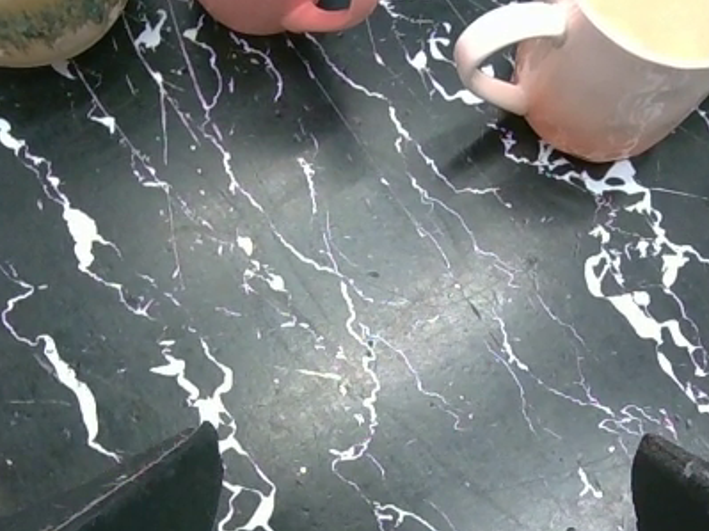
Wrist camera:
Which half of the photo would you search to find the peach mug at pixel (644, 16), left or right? right
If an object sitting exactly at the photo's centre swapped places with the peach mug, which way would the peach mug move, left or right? left
